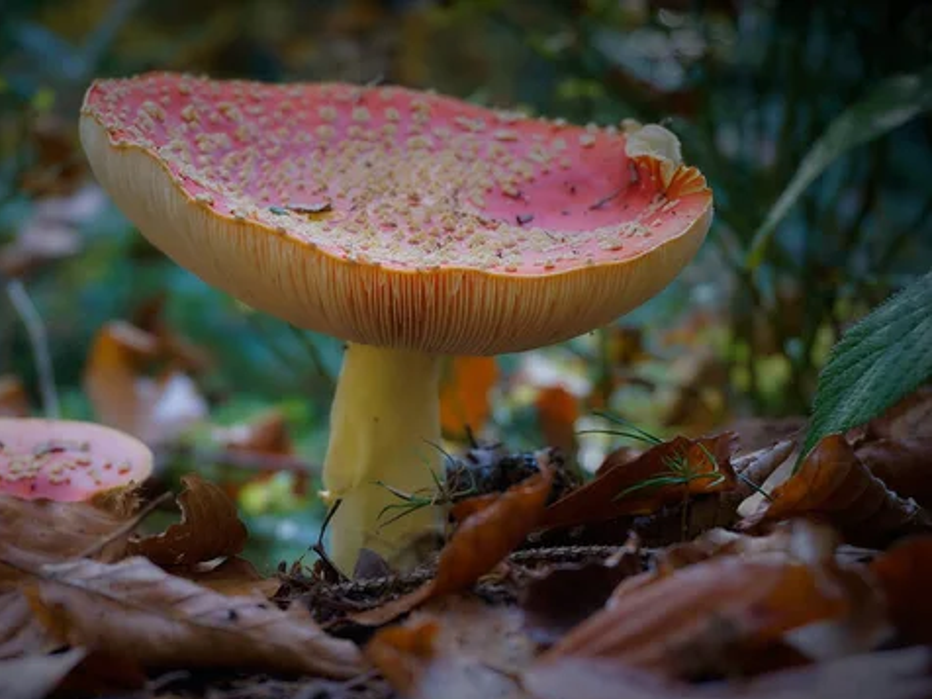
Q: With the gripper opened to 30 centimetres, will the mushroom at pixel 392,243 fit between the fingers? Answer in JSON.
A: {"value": true}
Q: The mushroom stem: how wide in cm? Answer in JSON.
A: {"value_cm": 2.7}
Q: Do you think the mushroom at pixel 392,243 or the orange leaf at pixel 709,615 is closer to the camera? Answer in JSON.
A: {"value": "orange leaf"}
